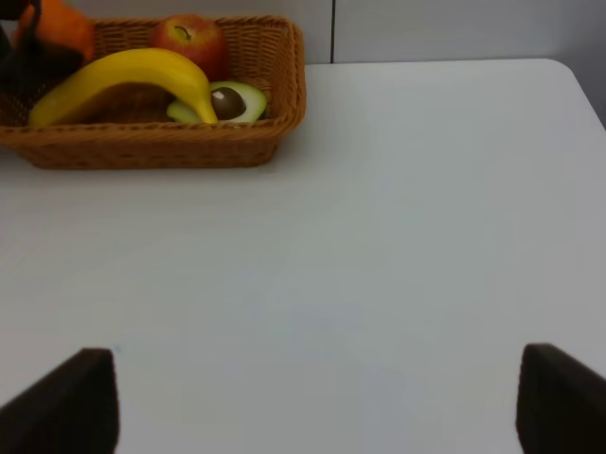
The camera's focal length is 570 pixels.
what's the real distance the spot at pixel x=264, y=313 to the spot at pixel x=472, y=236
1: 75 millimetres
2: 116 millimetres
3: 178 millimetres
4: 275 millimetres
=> 3
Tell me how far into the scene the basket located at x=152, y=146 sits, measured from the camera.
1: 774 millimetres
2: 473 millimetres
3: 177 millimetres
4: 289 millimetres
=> 2
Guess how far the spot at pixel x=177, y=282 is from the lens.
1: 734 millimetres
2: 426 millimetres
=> 2
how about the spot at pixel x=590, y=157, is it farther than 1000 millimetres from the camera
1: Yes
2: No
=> 2
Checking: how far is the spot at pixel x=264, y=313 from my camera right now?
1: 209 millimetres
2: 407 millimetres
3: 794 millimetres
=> 2
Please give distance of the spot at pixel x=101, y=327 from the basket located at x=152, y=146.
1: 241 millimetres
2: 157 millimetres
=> 2
